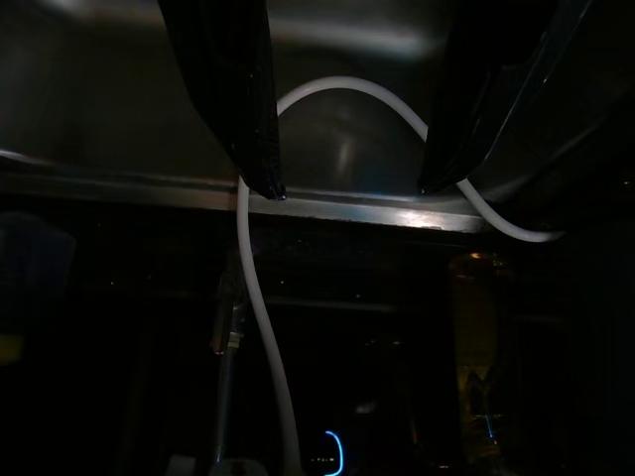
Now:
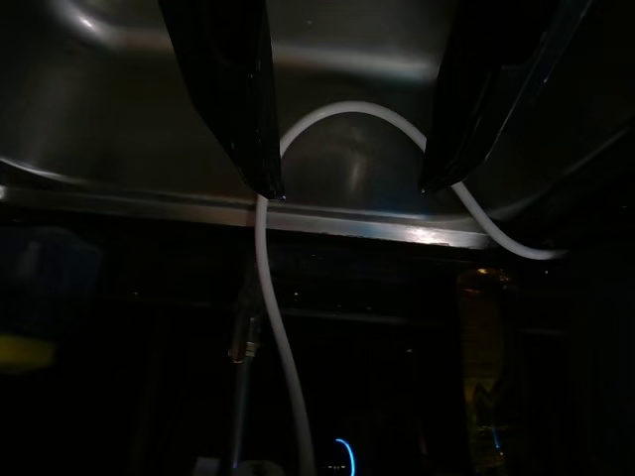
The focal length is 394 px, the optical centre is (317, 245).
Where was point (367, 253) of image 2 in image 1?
[356, 238]
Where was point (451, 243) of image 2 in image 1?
[444, 227]
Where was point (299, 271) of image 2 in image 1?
[285, 258]
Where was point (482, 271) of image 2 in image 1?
[475, 255]
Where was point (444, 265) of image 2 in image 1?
[436, 250]
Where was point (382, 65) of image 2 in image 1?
[371, 39]
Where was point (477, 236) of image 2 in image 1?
[470, 219]
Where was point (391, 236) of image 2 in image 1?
[381, 220]
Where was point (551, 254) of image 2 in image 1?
[547, 236]
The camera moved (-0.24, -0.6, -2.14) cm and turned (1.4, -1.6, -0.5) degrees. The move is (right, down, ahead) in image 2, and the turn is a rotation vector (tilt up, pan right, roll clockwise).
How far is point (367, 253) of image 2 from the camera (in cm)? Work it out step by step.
Same point in image 1: (356, 238)
Lens distortion: small
Corrected for the turn = (356, 238) rotated by (-1.4, 1.6, 0.5) degrees = (367, 248)
Disparity in y = 248 − 253 = -5 px, too small to triangulate
Depth by eye ≈ 43.6 cm
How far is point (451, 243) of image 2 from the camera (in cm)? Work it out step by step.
Same point in image 1: (444, 227)
Lens distortion: small
Corrected for the turn = (444, 227) rotated by (-1.4, 1.6, 0.5) degrees = (456, 238)
Disparity in x = 456 − 451 = 5 px, too small to triangulate
Depth by eye ≈ 41.9 cm
